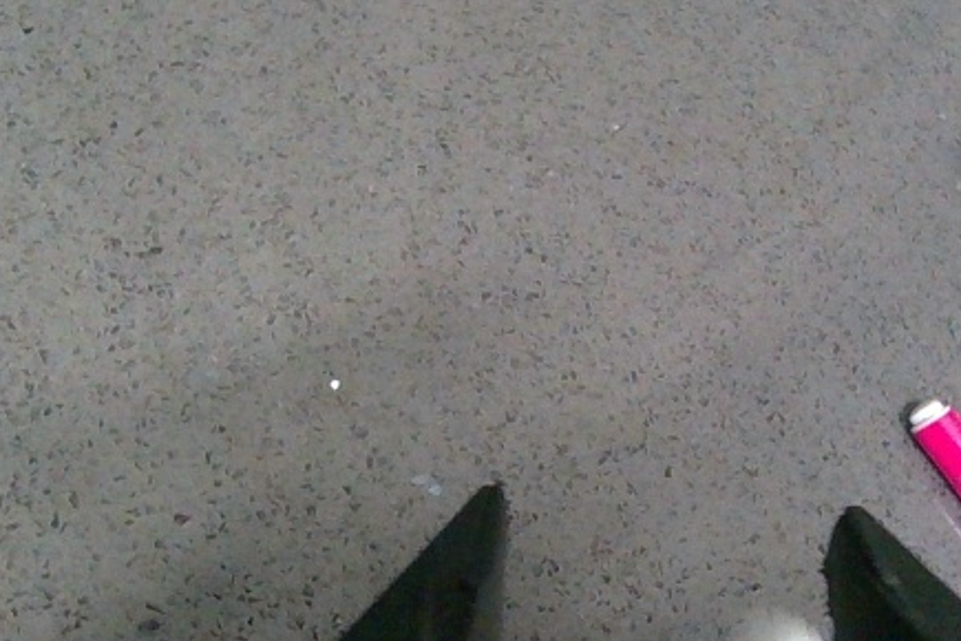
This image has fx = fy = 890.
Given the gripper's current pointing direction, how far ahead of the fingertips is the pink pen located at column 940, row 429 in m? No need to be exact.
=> About 0.15 m
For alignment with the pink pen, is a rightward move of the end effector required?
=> Yes
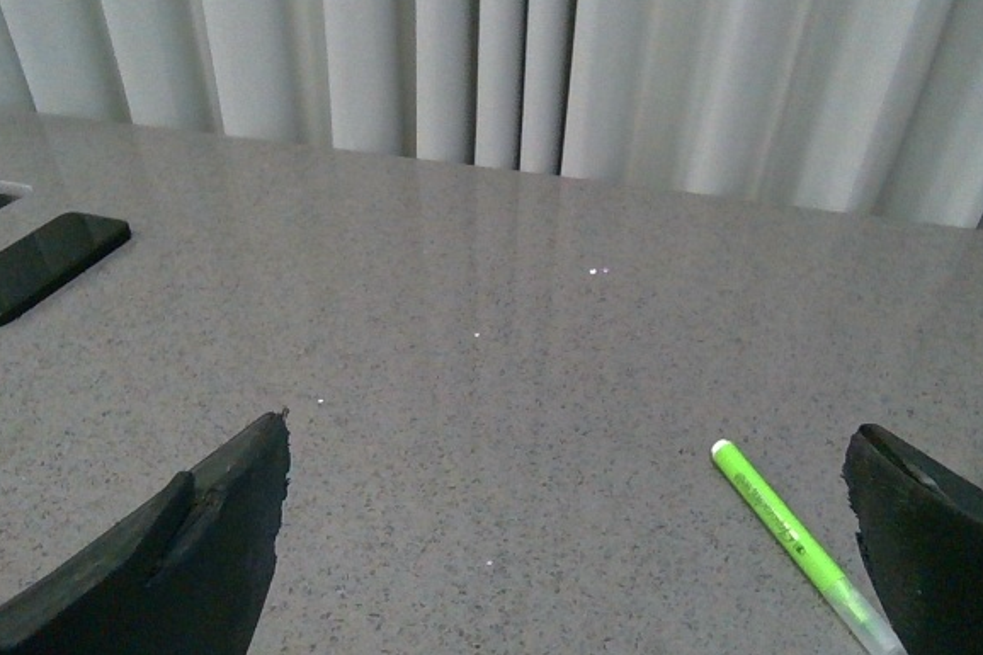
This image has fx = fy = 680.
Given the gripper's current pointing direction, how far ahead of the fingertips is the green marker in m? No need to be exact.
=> About 0.14 m
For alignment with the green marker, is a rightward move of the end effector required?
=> Yes
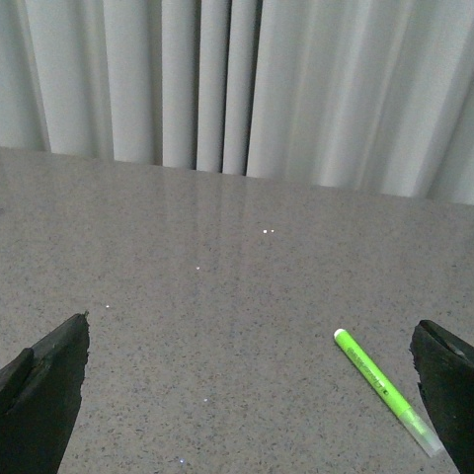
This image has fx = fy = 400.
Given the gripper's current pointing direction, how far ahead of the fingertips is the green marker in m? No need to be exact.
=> About 0.15 m
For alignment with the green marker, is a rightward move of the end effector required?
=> Yes
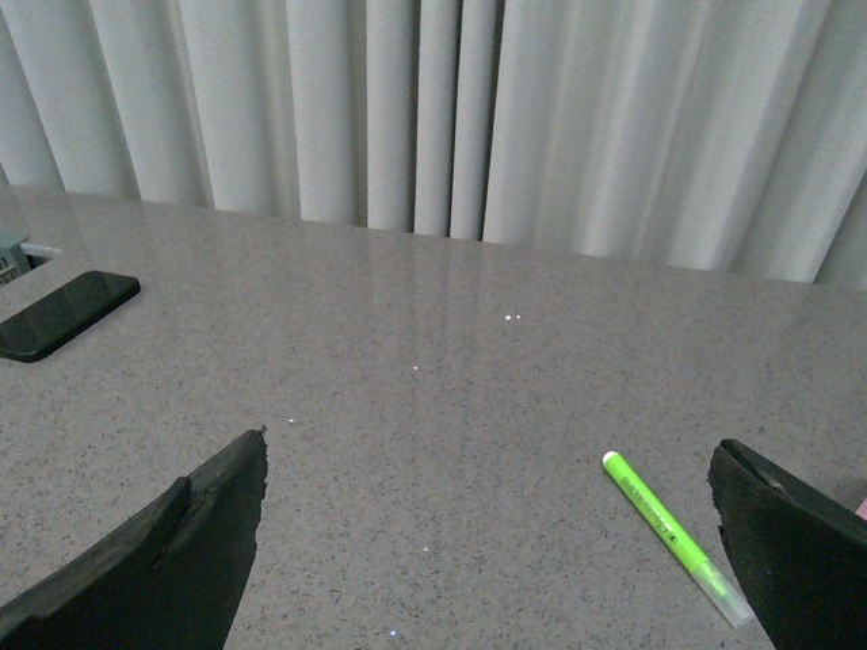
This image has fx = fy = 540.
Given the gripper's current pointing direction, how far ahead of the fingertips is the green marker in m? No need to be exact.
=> About 0.14 m
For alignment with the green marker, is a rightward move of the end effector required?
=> Yes
